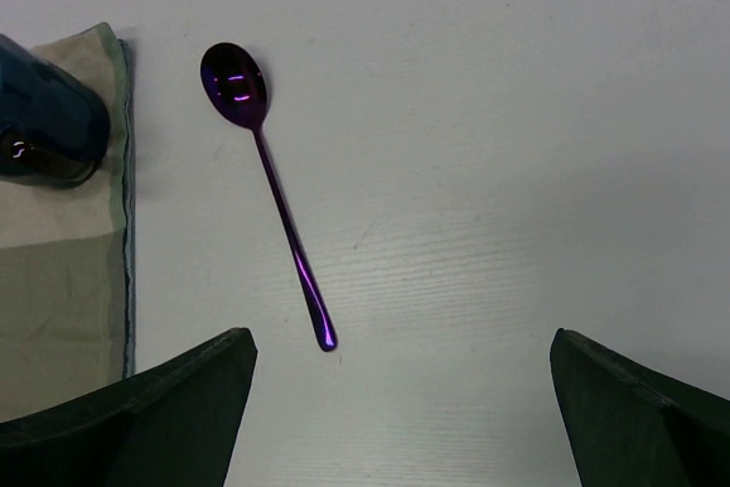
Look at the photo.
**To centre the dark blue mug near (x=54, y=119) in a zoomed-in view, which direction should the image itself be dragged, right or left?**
Right

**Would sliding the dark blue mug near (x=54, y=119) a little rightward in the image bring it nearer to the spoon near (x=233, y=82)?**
Yes

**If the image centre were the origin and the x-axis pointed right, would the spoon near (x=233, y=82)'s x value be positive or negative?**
Negative

